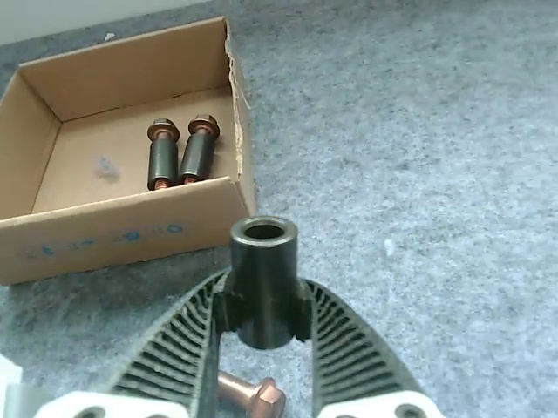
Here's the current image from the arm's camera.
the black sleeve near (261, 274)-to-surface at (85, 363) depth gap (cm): 9.4
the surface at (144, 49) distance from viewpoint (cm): 27.6
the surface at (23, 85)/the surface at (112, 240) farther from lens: surface at (23, 85)
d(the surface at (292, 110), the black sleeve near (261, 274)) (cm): 19.9
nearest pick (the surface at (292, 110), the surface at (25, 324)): surface at (25, 324)
